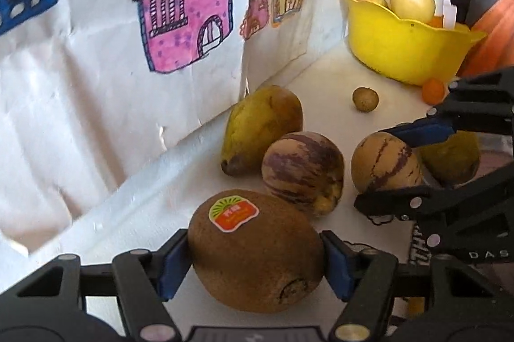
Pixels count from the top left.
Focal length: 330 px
If a torch held at the camera lights two identical objects, which ends up lit more weakly, the striped round fruit at (302, 166) or the small brown fruit at (255, 251)?
=> The striped round fruit
Suppose a depth-based mist overlay is applied to the picture. Which of the striped round fruit at (302, 166) or the small brown fruit at (255, 251) would be hidden more by the mist?
=> The striped round fruit
To approach the yellow bowl at (409, 52), should a gripper at the image's centre head left or right in the picture?
=> Right
